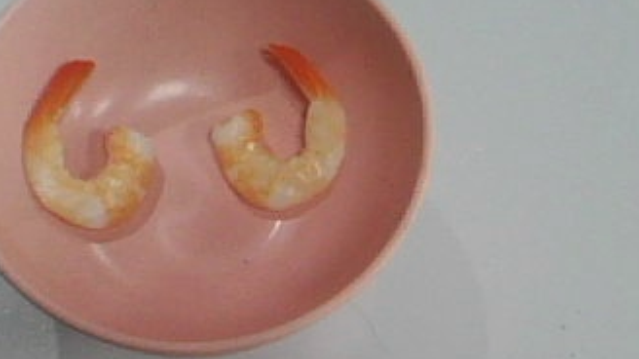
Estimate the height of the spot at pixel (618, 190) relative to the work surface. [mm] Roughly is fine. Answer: ~0 mm
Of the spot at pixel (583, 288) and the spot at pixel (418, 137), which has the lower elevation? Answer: the spot at pixel (583, 288)
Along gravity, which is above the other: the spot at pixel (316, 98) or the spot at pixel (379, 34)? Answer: the spot at pixel (379, 34)
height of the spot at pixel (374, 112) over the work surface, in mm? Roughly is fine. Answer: ~35 mm
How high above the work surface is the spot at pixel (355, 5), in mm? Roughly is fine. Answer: ~53 mm
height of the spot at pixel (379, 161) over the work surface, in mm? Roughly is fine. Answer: ~34 mm
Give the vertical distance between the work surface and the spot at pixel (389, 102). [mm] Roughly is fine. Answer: ~43 mm
